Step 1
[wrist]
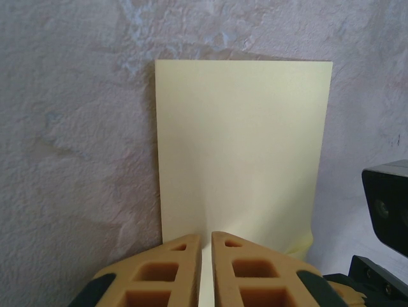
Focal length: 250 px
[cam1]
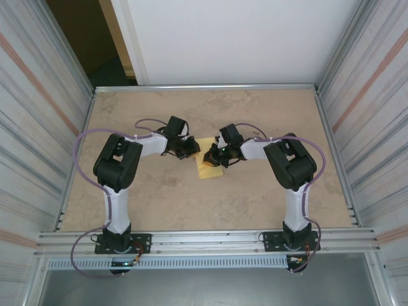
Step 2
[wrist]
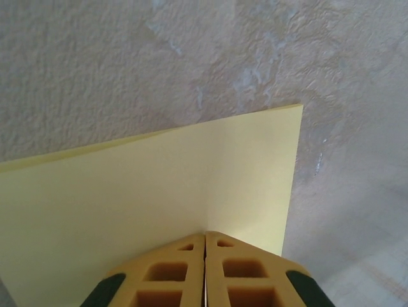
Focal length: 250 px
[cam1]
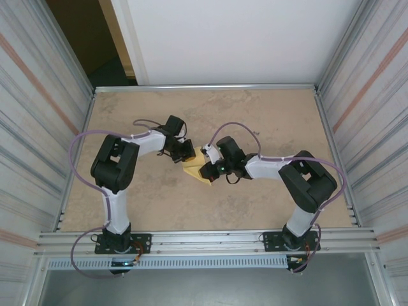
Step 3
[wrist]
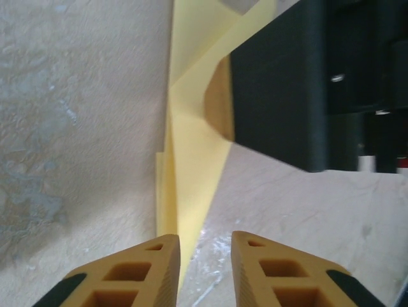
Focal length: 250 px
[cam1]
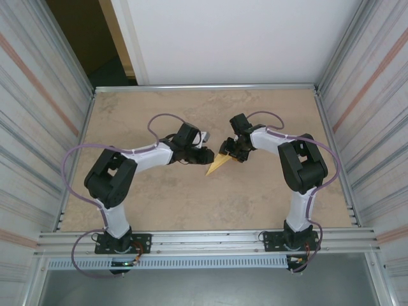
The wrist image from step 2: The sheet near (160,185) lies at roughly 73 millimetres from the camera.
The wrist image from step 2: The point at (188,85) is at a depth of 66 millimetres.
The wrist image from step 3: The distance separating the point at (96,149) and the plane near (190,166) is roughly 54 millimetres.
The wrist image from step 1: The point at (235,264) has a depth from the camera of 70 millimetres.
